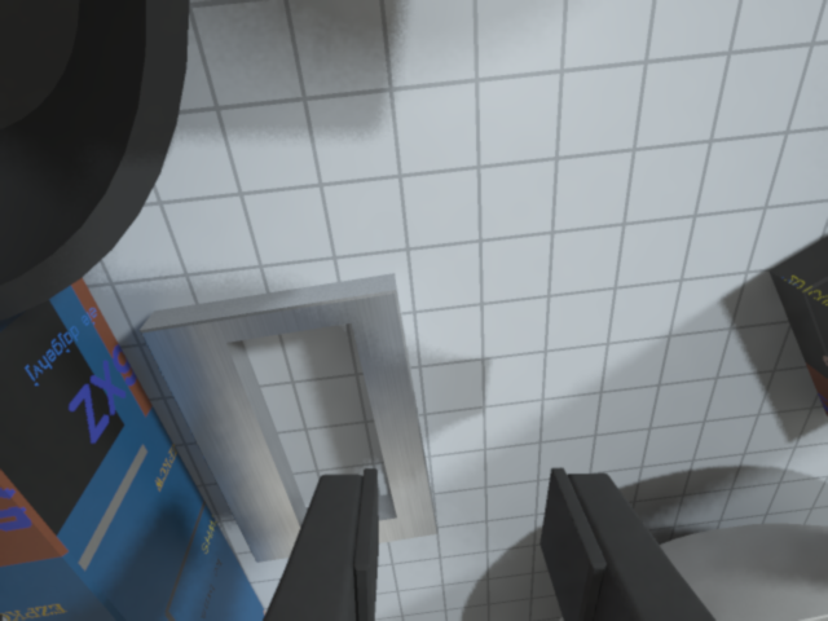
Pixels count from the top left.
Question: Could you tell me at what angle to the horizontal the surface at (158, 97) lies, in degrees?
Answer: 0°

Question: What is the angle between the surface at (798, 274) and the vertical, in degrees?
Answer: 0°

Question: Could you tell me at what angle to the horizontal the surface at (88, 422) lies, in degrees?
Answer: 90°

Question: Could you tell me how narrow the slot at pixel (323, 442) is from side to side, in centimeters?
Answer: 2.6 cm

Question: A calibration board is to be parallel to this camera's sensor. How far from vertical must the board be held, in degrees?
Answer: 60°

